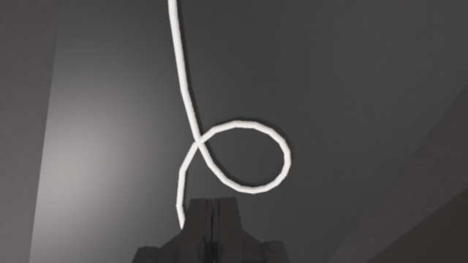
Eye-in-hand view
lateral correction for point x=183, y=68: left
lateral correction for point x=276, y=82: right
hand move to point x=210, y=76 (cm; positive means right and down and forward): (-0.6, -2.7, 11.1)
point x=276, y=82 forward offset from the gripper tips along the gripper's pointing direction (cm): 11.2
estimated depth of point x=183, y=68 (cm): 20.7
